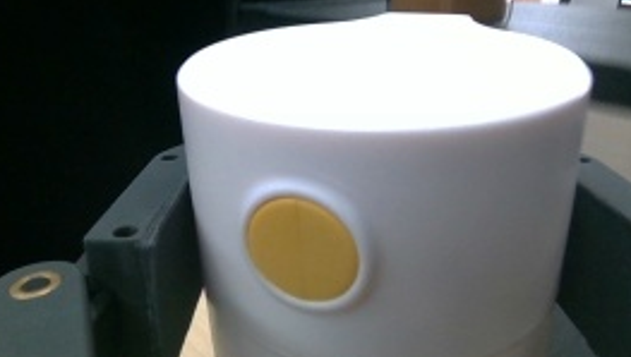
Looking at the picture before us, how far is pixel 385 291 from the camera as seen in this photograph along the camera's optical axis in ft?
0.207

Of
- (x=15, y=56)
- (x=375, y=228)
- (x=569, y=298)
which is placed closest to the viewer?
(x=375, y=228)

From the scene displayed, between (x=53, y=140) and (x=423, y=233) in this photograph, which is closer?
(x=423, y=233)

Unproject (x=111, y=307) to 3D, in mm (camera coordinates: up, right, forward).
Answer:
(-18, -28, 73)

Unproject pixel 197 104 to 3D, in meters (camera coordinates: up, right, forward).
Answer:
(0.009, -0.015, 0.066)

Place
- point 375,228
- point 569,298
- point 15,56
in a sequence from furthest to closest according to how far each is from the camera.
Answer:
point 15,56 → point 569,298 → point 375,228

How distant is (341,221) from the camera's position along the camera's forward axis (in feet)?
0.196

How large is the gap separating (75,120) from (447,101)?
55.62 inches

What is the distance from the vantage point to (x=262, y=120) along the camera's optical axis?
59mm

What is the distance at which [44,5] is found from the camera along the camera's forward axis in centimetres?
118.9

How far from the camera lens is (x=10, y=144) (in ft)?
4.027

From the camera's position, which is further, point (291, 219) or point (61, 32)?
point (61, 32)

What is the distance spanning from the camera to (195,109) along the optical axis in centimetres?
6.7

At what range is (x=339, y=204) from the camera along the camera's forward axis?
59mm

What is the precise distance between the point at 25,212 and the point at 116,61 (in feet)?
1.439

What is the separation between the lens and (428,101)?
0.198 ft

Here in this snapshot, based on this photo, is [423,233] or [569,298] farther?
[569,298]

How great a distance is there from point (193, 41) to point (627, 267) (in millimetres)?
1549

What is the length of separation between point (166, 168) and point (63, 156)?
137.7cm

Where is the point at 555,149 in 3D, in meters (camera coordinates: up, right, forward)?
(0.004, 0.029, 0.063)

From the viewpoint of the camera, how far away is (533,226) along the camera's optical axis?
0.066 meters

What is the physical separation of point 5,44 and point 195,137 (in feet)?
4.317
